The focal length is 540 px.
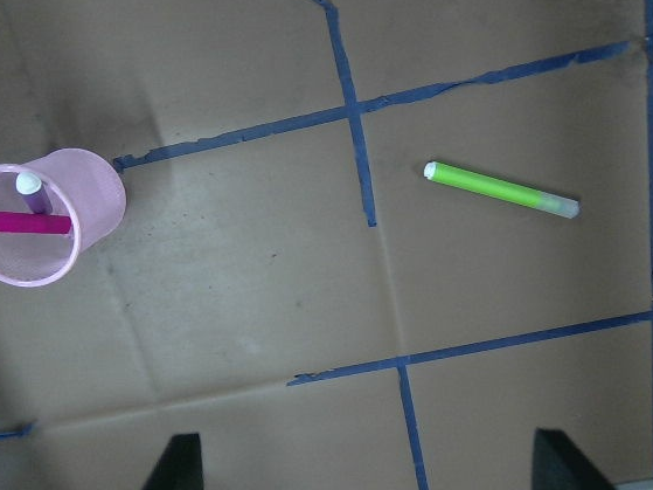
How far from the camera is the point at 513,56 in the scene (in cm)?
44.3

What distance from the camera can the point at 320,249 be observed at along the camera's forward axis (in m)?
0.49

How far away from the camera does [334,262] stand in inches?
19.33

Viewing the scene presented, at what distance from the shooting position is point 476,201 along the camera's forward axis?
18.82 inches

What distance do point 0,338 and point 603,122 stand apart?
1.887 feet

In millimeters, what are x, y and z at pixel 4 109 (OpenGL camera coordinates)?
(-265, 111, -442)

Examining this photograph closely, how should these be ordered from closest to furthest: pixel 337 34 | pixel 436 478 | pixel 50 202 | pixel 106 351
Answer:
1. pixel 50 202
2. pixel 337 34
3. pixel 106 351
4. pixel 436 478

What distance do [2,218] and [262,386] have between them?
270 mm

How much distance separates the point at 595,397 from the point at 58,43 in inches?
23.08

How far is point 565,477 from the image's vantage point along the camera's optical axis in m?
0.12

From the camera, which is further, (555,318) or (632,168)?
(555,318)

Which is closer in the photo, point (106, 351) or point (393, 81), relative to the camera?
point (393, 81)

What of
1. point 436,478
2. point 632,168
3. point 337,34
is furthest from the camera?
point 436,478

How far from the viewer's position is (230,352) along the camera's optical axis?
1.686 feet

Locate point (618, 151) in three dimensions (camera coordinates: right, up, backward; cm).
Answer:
(25.5, 8.2, -46.9)

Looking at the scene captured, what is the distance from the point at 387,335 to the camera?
514 mm

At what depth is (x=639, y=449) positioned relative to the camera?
561 millimetres

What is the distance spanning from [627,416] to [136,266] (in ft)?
1.67

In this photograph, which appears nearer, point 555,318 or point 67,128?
point 67,128

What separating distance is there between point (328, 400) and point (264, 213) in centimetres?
19.8

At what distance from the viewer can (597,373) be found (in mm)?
534

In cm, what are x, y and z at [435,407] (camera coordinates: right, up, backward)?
(10.9, -16.2, -54.0)

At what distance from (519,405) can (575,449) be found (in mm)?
447
